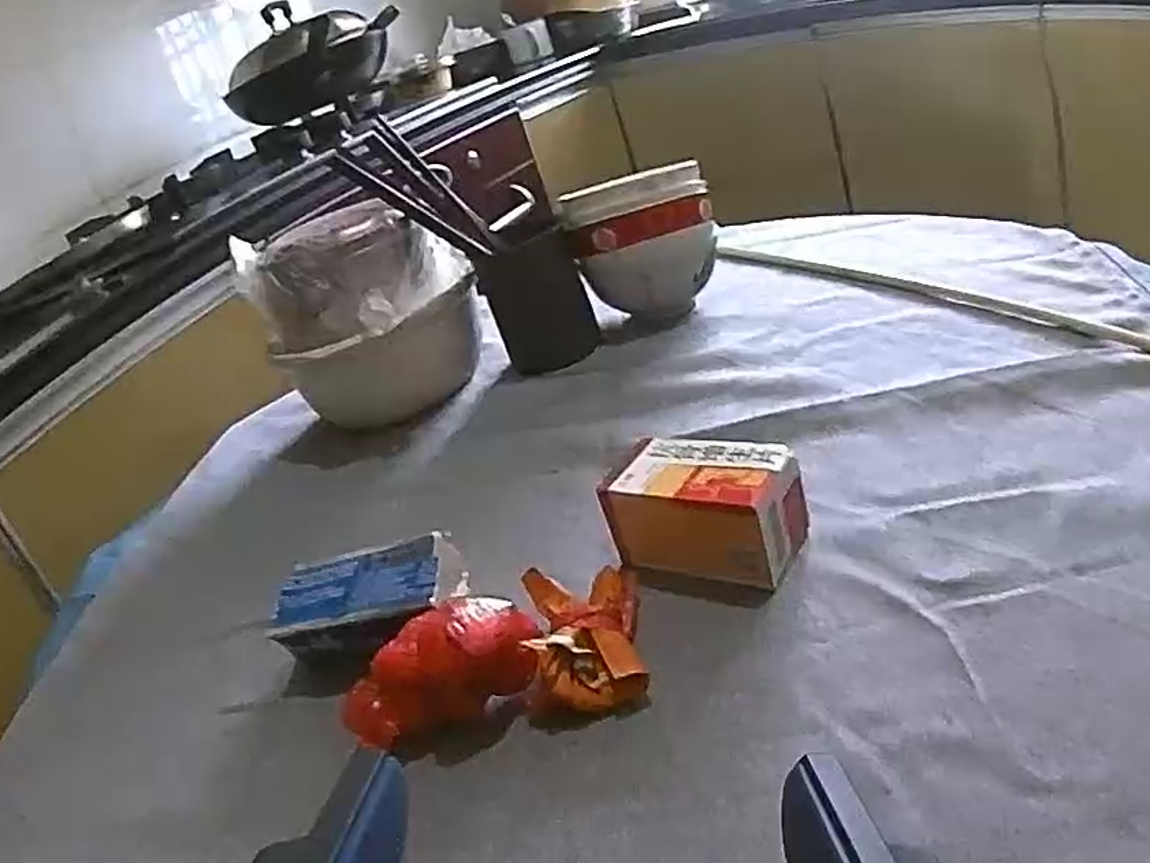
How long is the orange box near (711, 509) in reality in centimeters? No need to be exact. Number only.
9
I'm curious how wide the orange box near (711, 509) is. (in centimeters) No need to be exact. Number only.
6
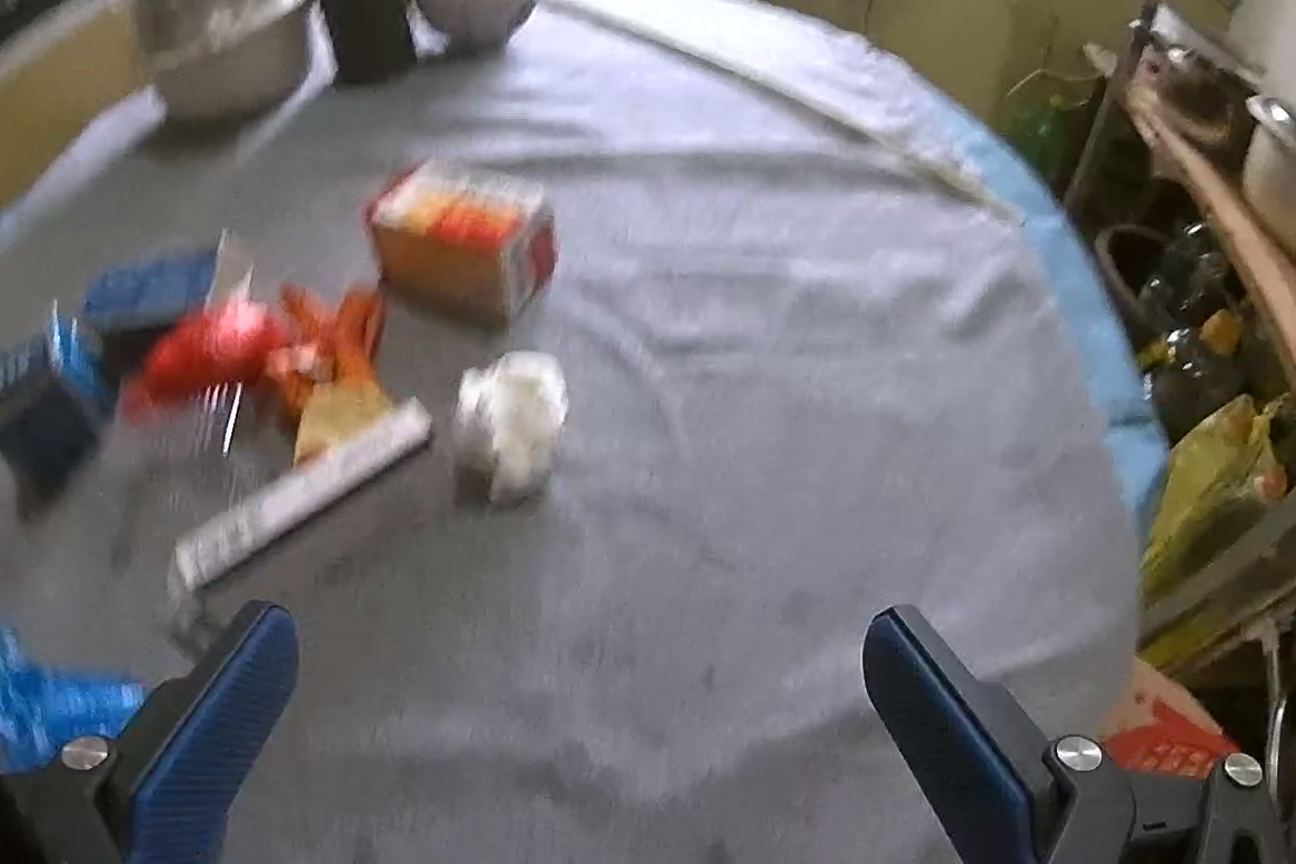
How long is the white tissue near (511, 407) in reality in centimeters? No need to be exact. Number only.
6
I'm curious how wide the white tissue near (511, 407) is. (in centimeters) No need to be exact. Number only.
4
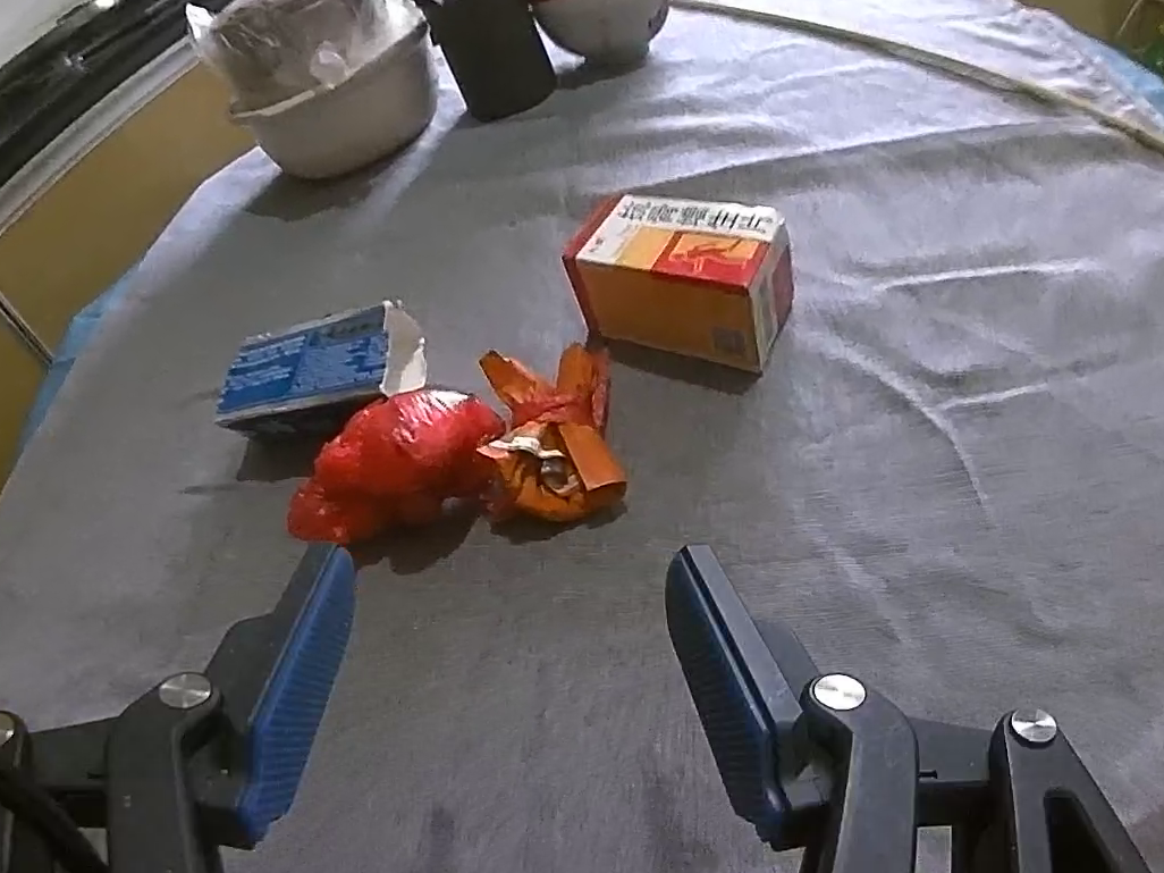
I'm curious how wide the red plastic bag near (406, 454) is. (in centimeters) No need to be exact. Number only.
5
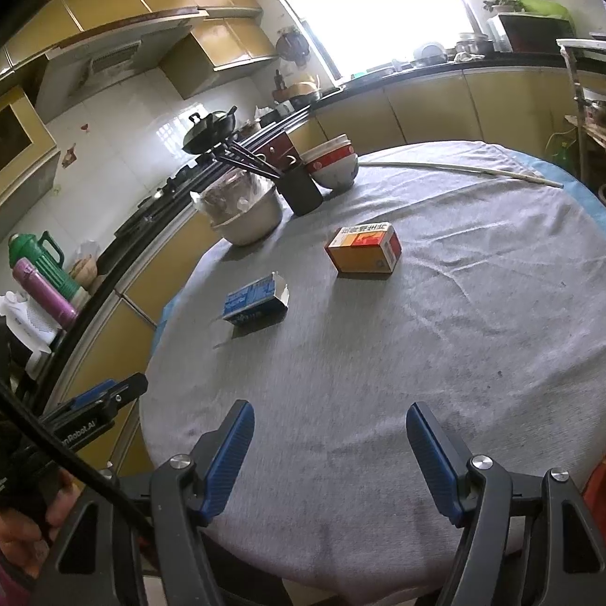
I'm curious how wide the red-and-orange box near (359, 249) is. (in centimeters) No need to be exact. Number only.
6
